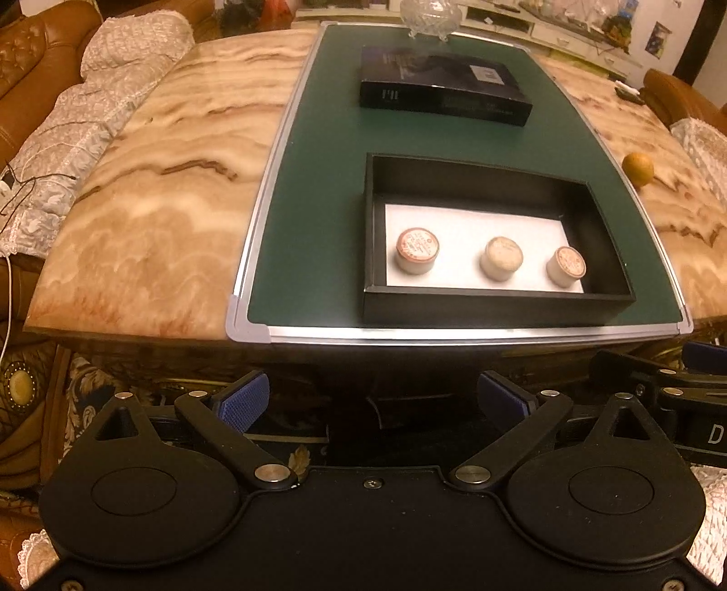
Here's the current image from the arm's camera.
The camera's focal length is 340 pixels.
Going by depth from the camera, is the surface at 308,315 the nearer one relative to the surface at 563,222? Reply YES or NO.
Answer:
YES.
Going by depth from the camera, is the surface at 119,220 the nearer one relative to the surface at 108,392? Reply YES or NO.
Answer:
YES.
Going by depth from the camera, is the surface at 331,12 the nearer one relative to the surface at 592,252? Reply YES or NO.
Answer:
NO.
